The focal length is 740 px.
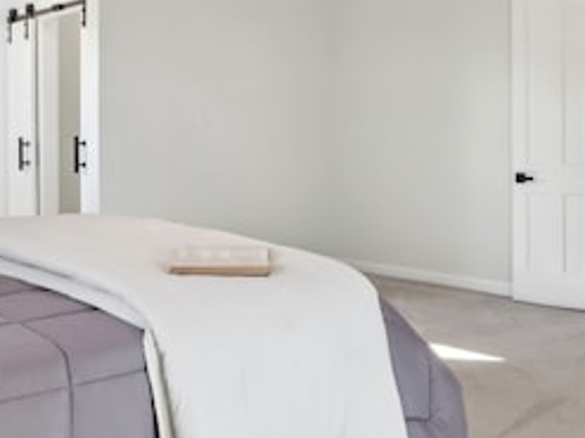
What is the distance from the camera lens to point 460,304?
187 inches

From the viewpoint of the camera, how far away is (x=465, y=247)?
17.1 ft

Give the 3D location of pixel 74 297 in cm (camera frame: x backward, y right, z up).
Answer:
(-186, -49, -17)

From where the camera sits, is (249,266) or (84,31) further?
(84,31)

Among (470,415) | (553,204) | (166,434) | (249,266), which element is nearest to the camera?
(166,434)

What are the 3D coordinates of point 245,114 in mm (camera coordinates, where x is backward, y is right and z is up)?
(-5487, -322, 768)

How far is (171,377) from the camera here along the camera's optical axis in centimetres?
151

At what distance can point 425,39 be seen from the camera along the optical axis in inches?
208

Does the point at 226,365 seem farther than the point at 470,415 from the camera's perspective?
No

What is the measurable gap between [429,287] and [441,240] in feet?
1.15

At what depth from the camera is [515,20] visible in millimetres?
4584

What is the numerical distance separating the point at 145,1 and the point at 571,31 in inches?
108

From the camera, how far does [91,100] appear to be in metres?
4.82

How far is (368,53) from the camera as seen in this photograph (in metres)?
5.67

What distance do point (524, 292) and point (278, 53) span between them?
254 cm

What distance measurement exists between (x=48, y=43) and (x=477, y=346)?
3.65m

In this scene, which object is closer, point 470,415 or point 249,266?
point 249,266

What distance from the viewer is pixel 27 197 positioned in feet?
18.5

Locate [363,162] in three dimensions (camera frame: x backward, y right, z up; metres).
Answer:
(-5.82, 0.57, 0.45)

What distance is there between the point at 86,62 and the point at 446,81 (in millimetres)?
2392

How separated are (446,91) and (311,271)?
142 inches

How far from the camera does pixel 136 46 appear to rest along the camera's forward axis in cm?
491

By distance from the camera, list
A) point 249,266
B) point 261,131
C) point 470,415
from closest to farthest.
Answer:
point 249,266
point 470,415
point 261,131
